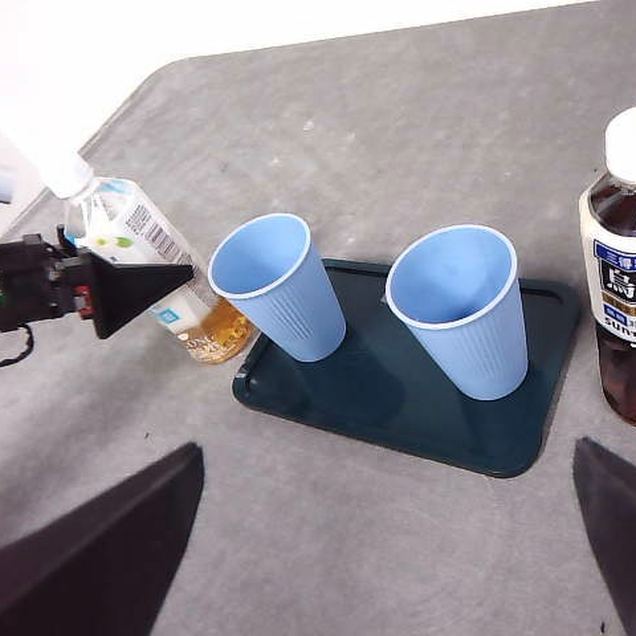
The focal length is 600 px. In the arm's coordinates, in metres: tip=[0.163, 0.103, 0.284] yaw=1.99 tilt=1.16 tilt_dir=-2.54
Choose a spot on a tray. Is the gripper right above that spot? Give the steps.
Tray: at (391, 398)
Going straight down, the gripper lands: below the image
Offset right in the image ≈ -0.098 m
Offset up in the image ≈ 0.199 m
Image right, in the arm's axes = (cos(yaw), sin(yaw)) = (cos(1.99), sin(1.99)) = (-0.407, 0.913)
Image up, in the arm's axes = (-sin(yaw), cos(yaw)) = (-0.913, -0.407)
Move = offset right · image right + offset up · image up = -0.098 · (-0.407, 0.913) + 0.199 · (-0.913, -0.407) = (-0.142, -0.170) m
Goal = tip + move = (0.163, 0.103) + (-0.142, -0.170) = (0.021, -0.067) m
Distance to move = √((-0.142)² + (-0.170)²) = 0.222 m
Lined up (within 0.02 m)? 0.222 ≥ 0.02, so no
